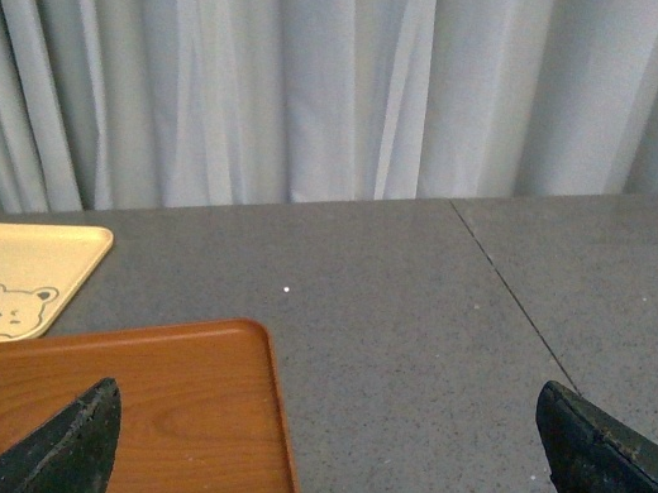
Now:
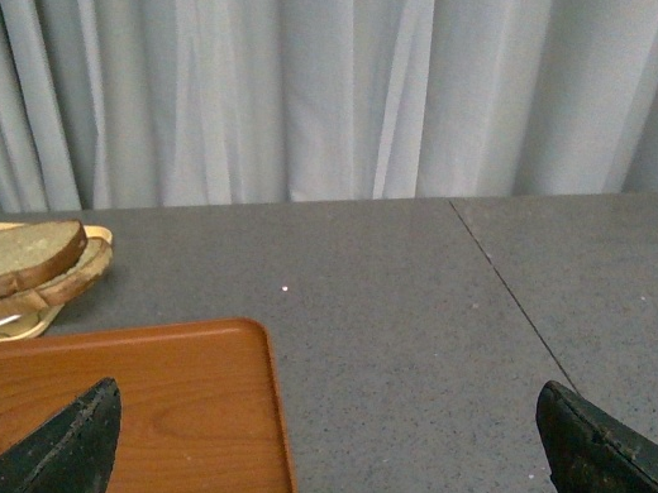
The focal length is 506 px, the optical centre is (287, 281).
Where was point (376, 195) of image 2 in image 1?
[377, 196]
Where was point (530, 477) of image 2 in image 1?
[532, 478]
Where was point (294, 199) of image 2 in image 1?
[295, 199]
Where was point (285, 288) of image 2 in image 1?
[286, 289]
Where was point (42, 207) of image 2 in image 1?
[43, 208]
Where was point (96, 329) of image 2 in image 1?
[98, 330]
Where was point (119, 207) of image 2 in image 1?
[120, 208]
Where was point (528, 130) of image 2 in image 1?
[529, 131]
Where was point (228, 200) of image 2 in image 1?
[229, 201]
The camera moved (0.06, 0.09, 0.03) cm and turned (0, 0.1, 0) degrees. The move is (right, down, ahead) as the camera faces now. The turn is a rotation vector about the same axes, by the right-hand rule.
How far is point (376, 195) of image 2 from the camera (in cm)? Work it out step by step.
In image 1: (377, 196)
Lens distortion: small
With the camera's turn undone = (377, 196) rotated by (0, -0.1, 0) degrees = (376, 196)
Disparity in y = 196 − 195 = 1 px, too small to triangulate
Depth by eye ≈ 72.0 cm
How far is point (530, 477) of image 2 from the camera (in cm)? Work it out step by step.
In image 1: (532, 478)
Lens distortion: small
With the camera's turn undone = (532, 478) rotated by (0, -0.1, 0) degrees = (531, 478)
Disparity in x = 531 − 530 = 1 px, too small to triangulate
Depth by eye ≈ 35.2 cm
